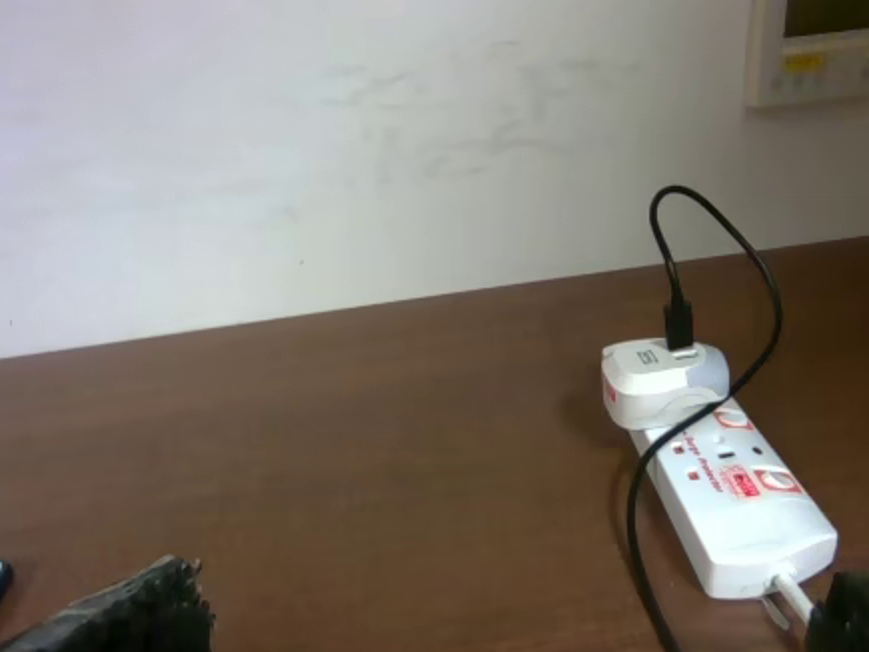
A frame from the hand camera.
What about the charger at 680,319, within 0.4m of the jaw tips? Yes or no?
Yes
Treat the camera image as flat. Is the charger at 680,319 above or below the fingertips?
Above
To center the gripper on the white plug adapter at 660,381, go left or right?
Right
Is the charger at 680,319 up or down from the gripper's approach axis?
Down
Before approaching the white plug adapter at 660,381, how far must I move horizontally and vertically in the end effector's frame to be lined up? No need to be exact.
0.08m right, 0.09m down
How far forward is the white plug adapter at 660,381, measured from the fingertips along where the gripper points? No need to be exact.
About 0.26m
